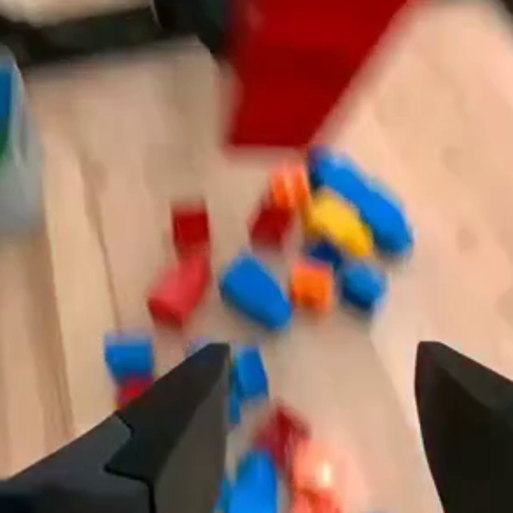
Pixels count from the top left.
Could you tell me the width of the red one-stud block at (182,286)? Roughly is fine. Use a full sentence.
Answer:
Edge to edge, the red one-stud block at (182,286) spans 3 cm.
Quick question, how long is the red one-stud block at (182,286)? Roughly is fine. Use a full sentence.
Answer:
Based on the photo, the length of the red one-stud block at (182,286) is estimated at 7 cm.
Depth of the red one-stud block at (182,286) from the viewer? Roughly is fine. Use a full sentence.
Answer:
The distance from the camera to the red one-stud block at (182,286) is 44 cm.
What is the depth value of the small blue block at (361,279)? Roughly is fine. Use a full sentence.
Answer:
The picture puts the small blue block at (361,279) at a depth of 44 cm.
